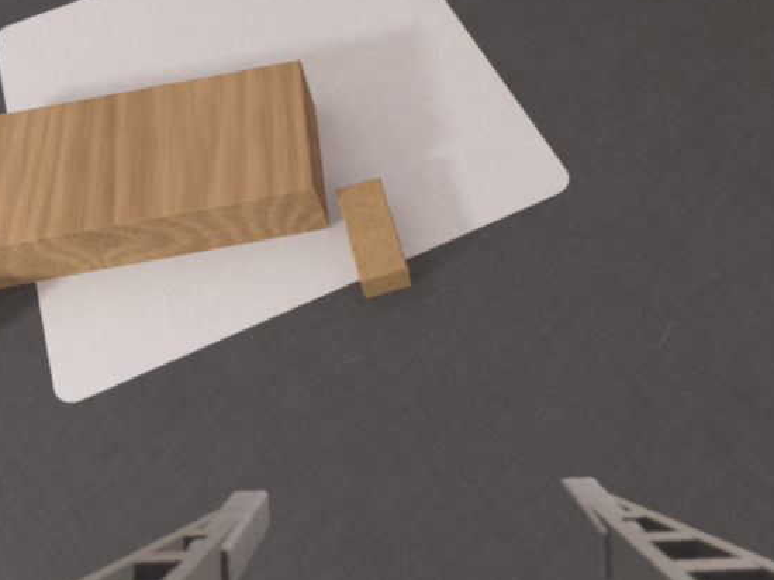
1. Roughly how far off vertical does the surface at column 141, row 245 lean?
0 degrees
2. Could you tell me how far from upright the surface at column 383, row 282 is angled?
1 degree
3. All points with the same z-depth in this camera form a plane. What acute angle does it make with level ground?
26 degrees
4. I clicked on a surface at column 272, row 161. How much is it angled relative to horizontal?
0 degrees
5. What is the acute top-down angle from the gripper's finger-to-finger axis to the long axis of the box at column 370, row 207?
77 degrees
